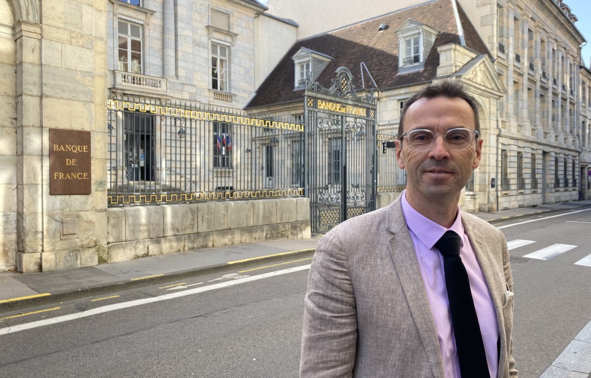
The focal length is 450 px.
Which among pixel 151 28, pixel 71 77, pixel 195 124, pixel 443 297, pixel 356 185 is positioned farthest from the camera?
pixel 151 28

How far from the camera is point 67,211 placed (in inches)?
318

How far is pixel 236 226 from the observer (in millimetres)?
11023

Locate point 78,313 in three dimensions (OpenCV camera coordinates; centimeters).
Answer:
(-282, 162, 580)

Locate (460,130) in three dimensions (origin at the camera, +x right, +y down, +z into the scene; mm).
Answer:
(604, -213, 1628)

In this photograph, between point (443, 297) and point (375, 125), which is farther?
point (375, 125)

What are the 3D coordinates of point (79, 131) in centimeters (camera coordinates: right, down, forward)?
(-397, -106, 817)

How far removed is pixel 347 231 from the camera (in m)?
1.56

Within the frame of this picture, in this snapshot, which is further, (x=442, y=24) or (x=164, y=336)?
(x=442, y=24)

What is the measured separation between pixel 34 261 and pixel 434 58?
20038mm

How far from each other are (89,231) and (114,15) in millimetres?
16452

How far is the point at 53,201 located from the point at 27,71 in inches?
89.3

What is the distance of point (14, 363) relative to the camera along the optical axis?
4184 millimetres

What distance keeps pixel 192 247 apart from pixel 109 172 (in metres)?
2.46

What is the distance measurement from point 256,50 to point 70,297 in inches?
974

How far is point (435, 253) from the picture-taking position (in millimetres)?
1558

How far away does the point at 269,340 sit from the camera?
15.7 feet

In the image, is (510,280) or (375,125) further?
(375,125)

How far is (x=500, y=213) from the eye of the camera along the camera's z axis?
872 inches

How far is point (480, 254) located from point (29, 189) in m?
8.00

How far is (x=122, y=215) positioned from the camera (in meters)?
8.80

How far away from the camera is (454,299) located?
1.50m

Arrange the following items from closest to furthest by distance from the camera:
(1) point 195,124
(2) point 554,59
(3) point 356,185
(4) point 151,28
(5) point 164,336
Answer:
(5) point 164,336
(1) point 195,124
(3) point 356,185
(4) point 151,28
(2) point 554,59
